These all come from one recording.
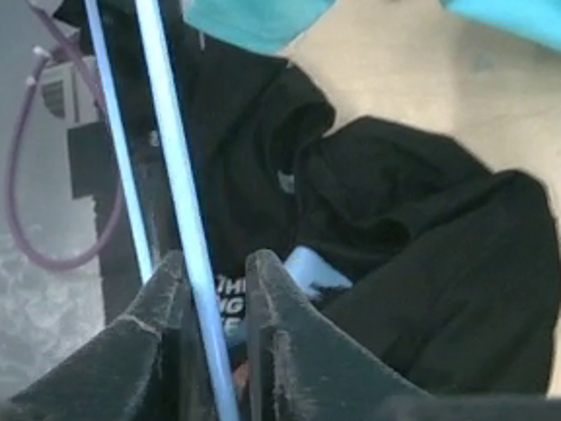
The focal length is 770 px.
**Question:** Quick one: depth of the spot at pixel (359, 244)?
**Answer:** The range from the camera to the spot at pixel (359, 244) is 51.3 cm.

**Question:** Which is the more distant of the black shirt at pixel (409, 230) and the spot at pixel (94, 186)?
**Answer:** Of the black shirt at pixel (409, 230) and the spot at pixel (94, 186), the one farther from the camera is the spot at pixel (94, 186).

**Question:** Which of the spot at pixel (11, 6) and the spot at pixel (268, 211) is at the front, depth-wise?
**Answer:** Out of the spot at pixel (11, 6) and the spot at pixel (268, 211), closest to the camera is the spot at pixel (268, 211).

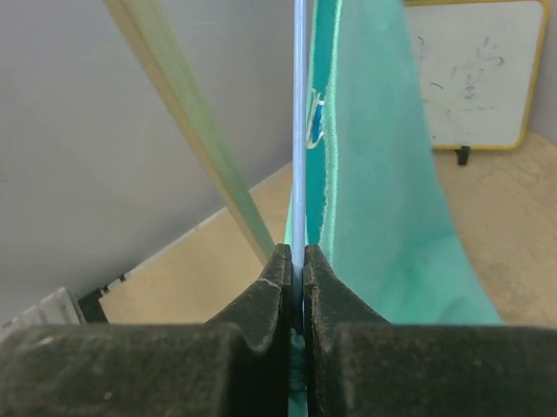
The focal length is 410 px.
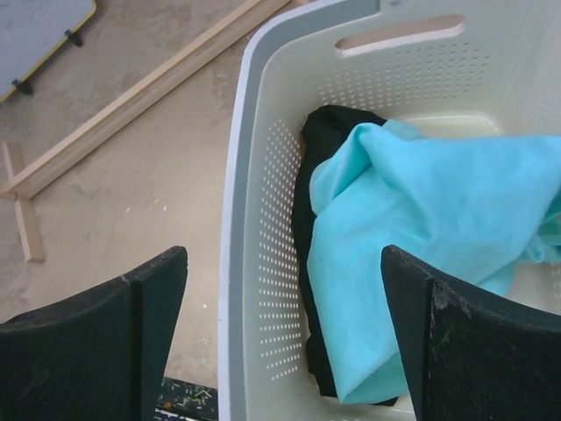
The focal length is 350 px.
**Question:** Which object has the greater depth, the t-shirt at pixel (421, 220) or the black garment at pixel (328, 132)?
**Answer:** In this photo, of the t-shirt at pixel (421, 220) and the black garment at pixel (328, 132), the more distant one is the black garment.

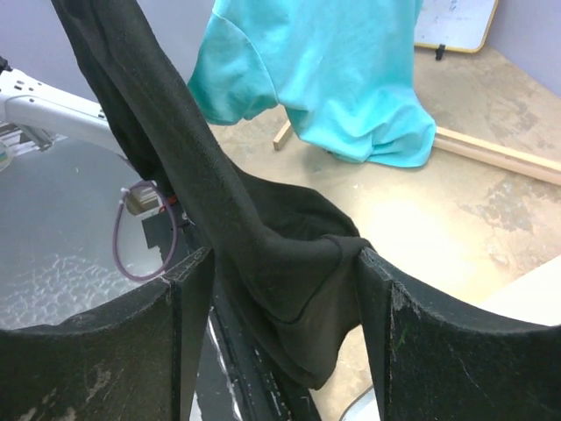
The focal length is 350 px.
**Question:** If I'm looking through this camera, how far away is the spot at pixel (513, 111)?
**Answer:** The photo places the spot at pixel (513, 111) at a depth of 69.1 cm.

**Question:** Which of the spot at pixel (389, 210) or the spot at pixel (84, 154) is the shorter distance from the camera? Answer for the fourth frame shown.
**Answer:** The nearer to the camera, of the spot at pixel (389, 210) and the spot at pixel (84, 154), is the spot at pixel (389, 210).

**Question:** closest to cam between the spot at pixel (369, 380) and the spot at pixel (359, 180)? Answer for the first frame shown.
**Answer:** Weighing the spot at pixel (369, 380) against the spot at pixel (359, 180) for camera distance, the nearer is the spot at pixel (369, 380).

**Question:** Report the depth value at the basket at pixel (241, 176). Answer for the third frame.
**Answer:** The photo places the basket at pixel (241, 176) at a depth of 27.8 cm.

